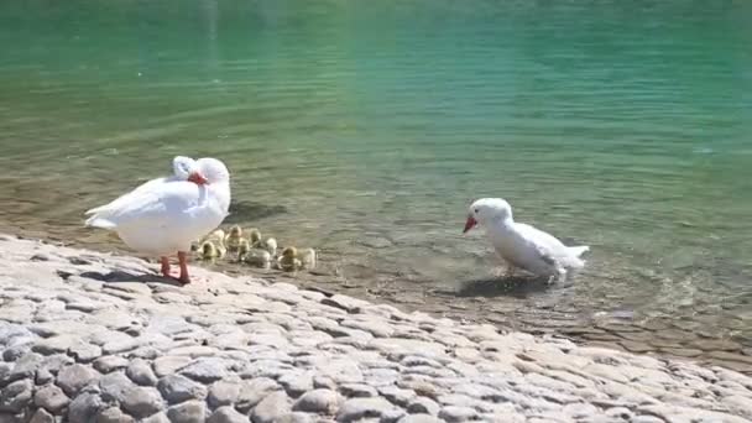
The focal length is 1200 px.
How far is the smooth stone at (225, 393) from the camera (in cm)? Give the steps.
Endpoints: (207, 393), (239, 393)
Actual size ≈ 20.9 cm
Size in pixels = 239 - 207 = 32 px
Distance from the camera = focal length · actual size / size in pixels = 1200 · 20.9 / 32 = 783.8 cm
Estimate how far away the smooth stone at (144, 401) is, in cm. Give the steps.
Endpoints: (120, 404), (163, 404)
Actual size ≈ 28.9 cm
Size in pixels = 163 - 120 = 43 px
Distance from the camera = focal length · actual size / size in pixels = 1200 · 28.9 / 43 = 806.5 cm
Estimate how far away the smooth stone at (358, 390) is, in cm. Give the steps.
Endpoints: (340, 390), (376, 390)
Actual size ≈ 23.6 cm
Size in pixels = 376 - 340 = 36 px
Distance from the camera = focal length · actual size / size in pixels = 1200 · 23.6 / 36 = 786.7 cm
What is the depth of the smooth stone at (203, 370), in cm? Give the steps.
Endpoints: (179, 371), (227, 371)
Actual size ≈ 31.7 cm
Size in pixels = 227 - 179 = 48 px
Distance from the camera = focal length · actual size / size in pixels = 1200 · 31.7 / 48 = 792.5 cm
